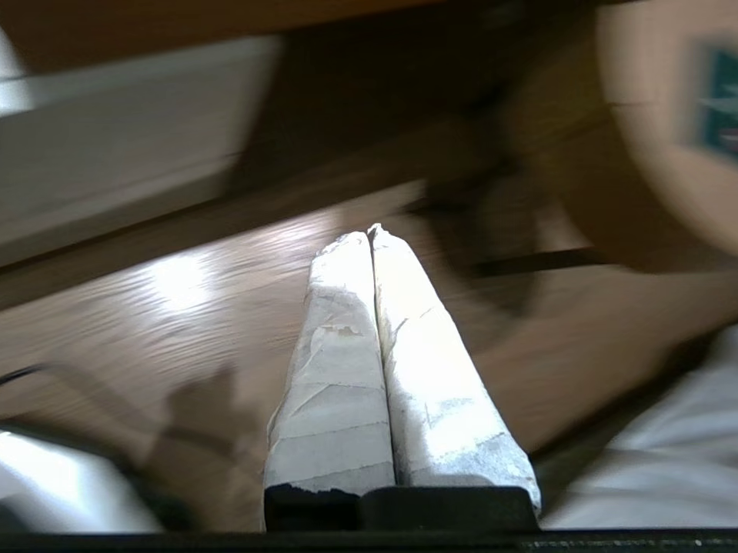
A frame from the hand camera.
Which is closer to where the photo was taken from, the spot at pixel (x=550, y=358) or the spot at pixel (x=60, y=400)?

the spot at pixel (x=60, y=400)

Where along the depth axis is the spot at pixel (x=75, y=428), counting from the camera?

~768mm

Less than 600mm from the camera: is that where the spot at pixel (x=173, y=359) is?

no

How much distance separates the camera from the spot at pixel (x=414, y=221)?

~1018mm

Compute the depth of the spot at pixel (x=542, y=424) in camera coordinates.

~1094mm

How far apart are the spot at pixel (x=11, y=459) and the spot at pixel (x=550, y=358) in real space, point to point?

~985mm

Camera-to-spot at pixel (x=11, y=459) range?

~525mm

